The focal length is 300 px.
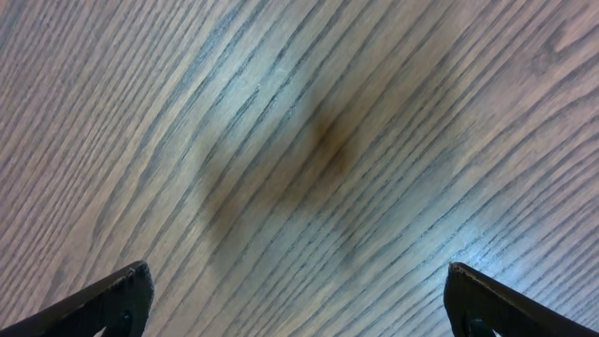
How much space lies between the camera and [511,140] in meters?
0.142

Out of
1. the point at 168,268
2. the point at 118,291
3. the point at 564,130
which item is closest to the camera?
the point at 118,291

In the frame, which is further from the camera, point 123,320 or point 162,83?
point 162,83

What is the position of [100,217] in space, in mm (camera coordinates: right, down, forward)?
(-108, 28, 165)

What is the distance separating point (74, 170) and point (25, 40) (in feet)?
0.221

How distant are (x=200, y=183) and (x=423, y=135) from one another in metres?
0.113

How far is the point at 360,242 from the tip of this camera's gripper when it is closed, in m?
0.071

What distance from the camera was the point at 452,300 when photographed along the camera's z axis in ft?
0.297

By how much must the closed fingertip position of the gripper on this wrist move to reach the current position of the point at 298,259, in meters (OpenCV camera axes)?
(0.001, 0.014, 0.067)

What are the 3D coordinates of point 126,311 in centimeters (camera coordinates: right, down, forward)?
(-4.6, 3.9, 8.2)

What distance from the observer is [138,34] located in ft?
0.474

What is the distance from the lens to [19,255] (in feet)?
0.571

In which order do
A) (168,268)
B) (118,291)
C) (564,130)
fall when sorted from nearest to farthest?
(118,291) → (564,130) → (168,268)

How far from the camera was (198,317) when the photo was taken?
6.83 inches

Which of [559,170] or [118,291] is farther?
[559,170]

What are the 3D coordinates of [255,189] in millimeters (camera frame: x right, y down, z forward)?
(-21, 11, 156)

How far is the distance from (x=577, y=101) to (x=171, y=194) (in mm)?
200

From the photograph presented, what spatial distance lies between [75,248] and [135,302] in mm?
117

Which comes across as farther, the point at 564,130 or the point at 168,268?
the point at 168,268

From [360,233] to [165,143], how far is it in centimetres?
11.0

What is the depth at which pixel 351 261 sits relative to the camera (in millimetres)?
160

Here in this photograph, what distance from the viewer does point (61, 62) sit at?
0.492ft

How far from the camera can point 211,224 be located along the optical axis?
16.1 centimetres

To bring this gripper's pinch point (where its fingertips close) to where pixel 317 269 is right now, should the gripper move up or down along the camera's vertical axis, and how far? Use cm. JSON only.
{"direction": "down", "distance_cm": 2.0}

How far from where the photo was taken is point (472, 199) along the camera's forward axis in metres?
0.148

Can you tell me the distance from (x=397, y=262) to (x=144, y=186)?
0.139 metres

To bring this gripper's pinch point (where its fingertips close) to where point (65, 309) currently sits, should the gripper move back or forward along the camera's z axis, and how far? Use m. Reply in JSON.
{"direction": "back", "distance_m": 0.032}
